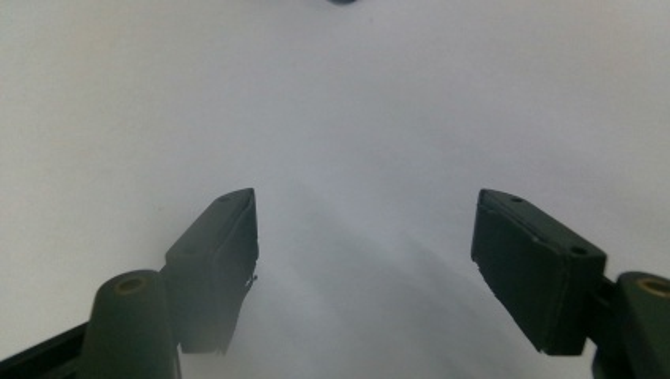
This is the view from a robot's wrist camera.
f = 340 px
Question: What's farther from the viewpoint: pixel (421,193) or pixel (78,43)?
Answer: pixel (78,43)

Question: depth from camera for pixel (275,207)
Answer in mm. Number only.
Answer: 139

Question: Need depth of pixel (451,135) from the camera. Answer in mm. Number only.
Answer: 155

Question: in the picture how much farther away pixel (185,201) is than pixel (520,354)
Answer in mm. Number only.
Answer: 31

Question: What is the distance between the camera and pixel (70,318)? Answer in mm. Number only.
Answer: 120

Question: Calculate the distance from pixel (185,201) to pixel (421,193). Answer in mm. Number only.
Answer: 97

